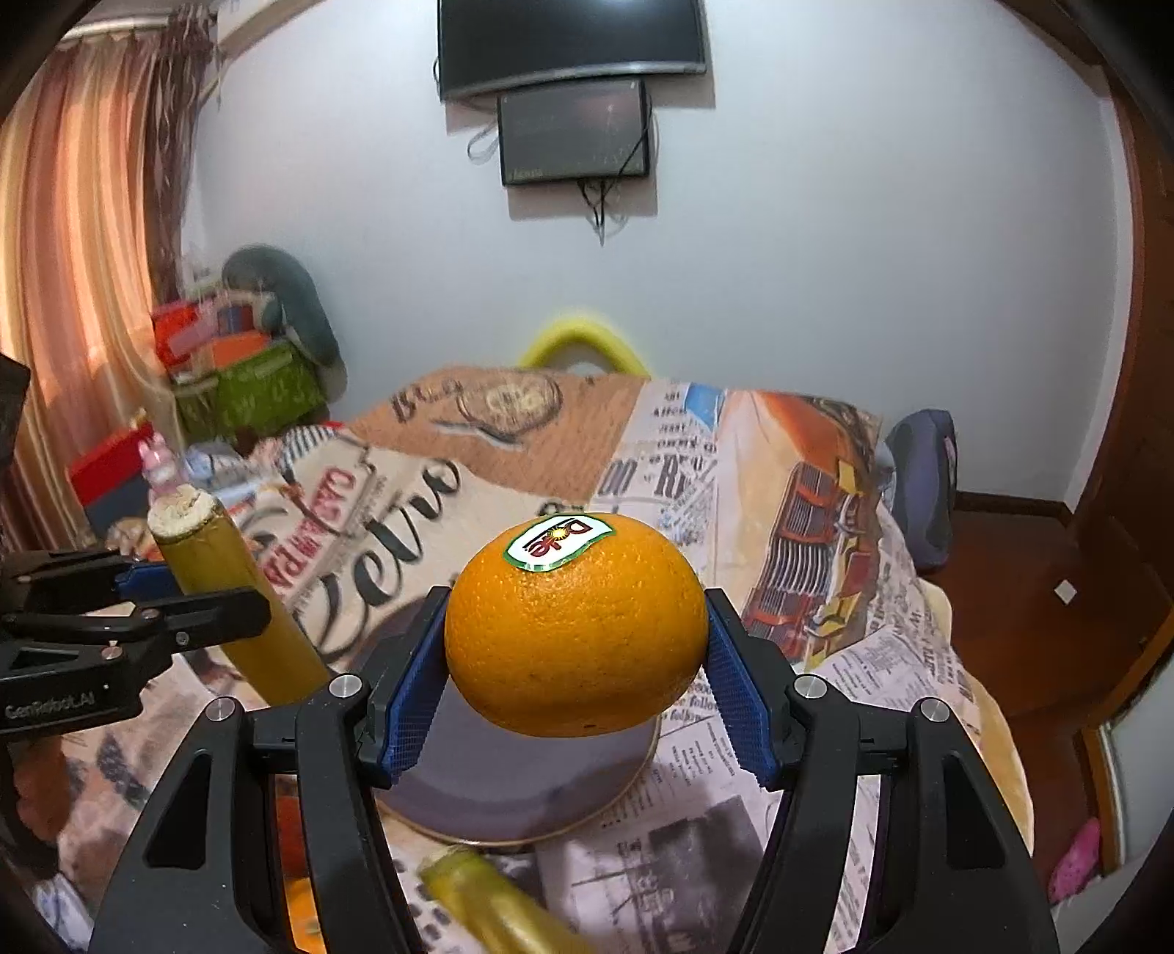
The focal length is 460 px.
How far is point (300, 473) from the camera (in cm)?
43.1
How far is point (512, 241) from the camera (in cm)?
115.1
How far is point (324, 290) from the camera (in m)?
1.327
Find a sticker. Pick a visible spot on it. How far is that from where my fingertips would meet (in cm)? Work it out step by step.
Where the fingertips would meet: pixel (577, 611), depth ≈ 12.9 cm
Sticker: pixel (560, 538), depth ≈ 9.1 cm
Forward = object depth - fingertip depth = 9.1 - 12.9 = -3.8 cm
Right of the fingertips ≈ -0.4 cm
Down from the fingertips ≈ -2.6 cm
Distance = sqrt(forward^2 + right^2 + down^2) = sqrt((-3.8)^2 + (-0.4)^2 + (-2.6)^2) = 4.6 cm
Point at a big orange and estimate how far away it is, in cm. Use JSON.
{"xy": [577, 627], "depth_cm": 8.1}
